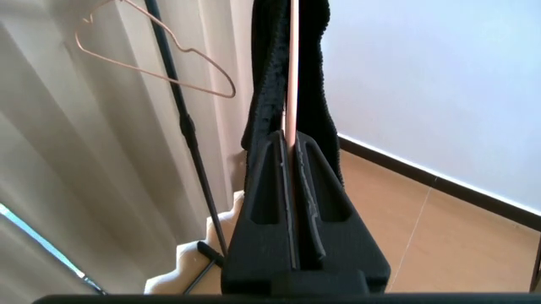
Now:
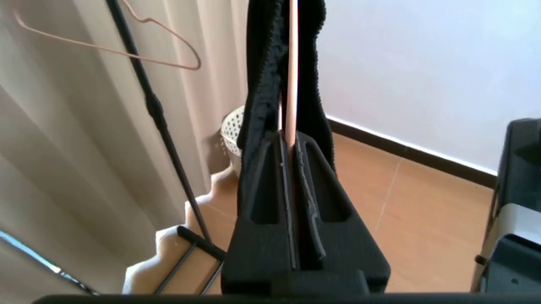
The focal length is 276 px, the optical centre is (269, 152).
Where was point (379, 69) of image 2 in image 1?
[410, 96]
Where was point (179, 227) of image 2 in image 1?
[199, 243]
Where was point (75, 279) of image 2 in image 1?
[98, 287]
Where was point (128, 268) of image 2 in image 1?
[148, 281]
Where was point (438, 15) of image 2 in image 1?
[475, 45]
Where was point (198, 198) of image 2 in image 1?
[220, 215]
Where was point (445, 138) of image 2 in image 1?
[479, 171]
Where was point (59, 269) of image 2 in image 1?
[83, 274]
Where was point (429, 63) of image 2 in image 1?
[464, 93]
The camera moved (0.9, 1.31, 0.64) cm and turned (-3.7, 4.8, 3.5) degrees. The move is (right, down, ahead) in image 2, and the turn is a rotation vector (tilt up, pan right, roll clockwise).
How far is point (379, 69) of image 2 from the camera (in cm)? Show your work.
Same point in image 1: (410, 96)
Lens distortion: small
Corrected for the turn = (410, 96) rotated by (3.7, -4.8, -3.5) degrees = (380, 72)
Shift in y = 72 - 69 = 3 px, too small to triangulate
Depth by eye ~ 131.6 cm
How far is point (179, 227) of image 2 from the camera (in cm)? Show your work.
Same point in image 1: (199, 243)
Lens distortion: small
Corrected for the turn = (199, 243) rotated by (3.7, -4.8, -3.5) degrees = (181, 230)
Shift in y = 230 - 227 = 3 px, too small to triangulate
Depth by eye ~ 132.2 cm
